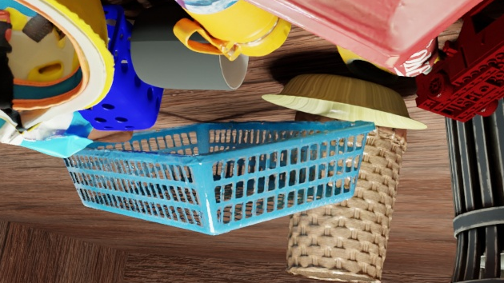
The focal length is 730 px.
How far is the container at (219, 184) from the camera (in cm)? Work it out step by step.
Opposite edges: (71, 181), (361, 165)
Actual size ≈ 35.6 cm
Size in pixels = sqrt((361 - 71)^2 + (181 - 165)^2) = 290 px
Distance from the camera = focal length * actual size / size in pixels = 730 * 35.6 / 290 = 89.6 cm
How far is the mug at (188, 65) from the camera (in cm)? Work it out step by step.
Opposite edges: (136, 16), (238, 88)
Actual size ≈ 12.3 cm
Size in pixels = sqrt((238 - 136)^2 + (88 - 16)^2) = 125 px
Distance from the camera = focal length * actual size / size in pixels = 730 * 12.3 / 125 = 71.8 cm
